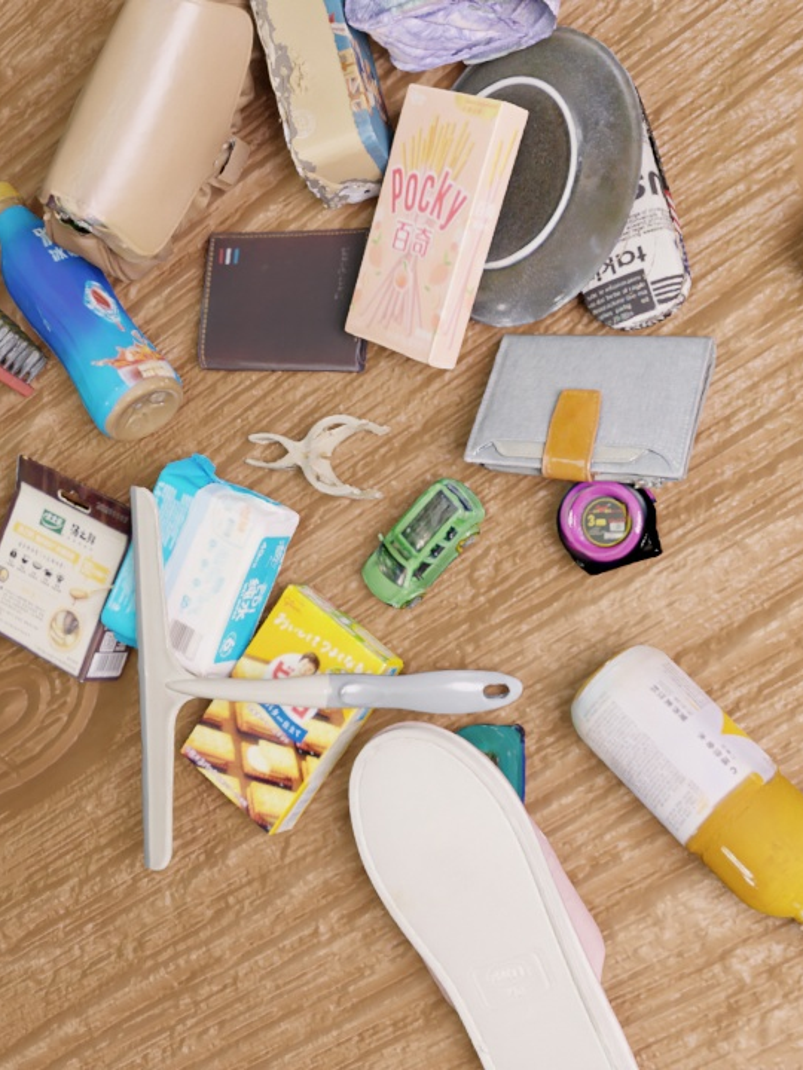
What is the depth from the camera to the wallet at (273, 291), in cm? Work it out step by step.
Edges: (198, 344), (366, 344)
True size parallel to the image plane ≈ 11.3 cm
Size in the image = 366 - 198 = 168 px
Focal length ≈ 1360 px
Depth = focal length × true size / size in the image = 1360 × 11.3 / 168 = 91.5 cm
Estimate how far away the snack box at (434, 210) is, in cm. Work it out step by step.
Edges: (468, 93), (395, 352)
True size parallel to the image plane ≈ 16.3 cm
Size in the image = √((468 - 395)² + (352 - 93)²) = 269 px
Depth = focal length × true size / size in the image = 1360 × 16.3 / 269 = 82.4 cm
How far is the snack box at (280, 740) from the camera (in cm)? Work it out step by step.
Edges: (349, 618), (226, 797)
True size parallel to the image plane ≈ 14.0 cm
Size in the image = √((349 - 226)² + (797 - 618)²) = 217 px
Depth = focal length × true size / size in the image = 1360 × 14.0 / 217 = 87.7 cm
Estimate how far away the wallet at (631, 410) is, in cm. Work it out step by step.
Edges: (482, 394), (700, 414)
True size parallel to the image plane ≈ 12.7 cm
Size in the image = √((700 - 482)² + (414 - 394)²) = 219 px
Depth = focal length × true size / size in the image = 1360 × 12.7 / 219 = 78.9 cm
